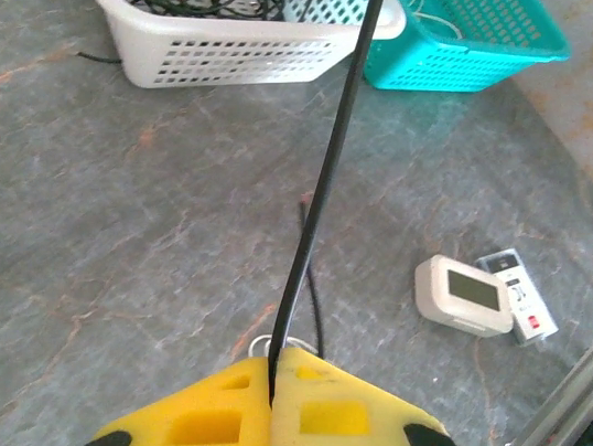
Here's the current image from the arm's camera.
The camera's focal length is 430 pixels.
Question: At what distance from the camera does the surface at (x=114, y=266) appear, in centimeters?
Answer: 28.9

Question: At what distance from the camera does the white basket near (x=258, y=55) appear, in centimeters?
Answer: 34.5

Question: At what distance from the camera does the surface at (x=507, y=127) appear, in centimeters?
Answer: 58.5

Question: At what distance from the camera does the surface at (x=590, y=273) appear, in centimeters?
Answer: 52.0

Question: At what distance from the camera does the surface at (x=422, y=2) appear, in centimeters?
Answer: 61.8

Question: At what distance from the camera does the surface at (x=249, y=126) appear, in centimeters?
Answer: 39.3

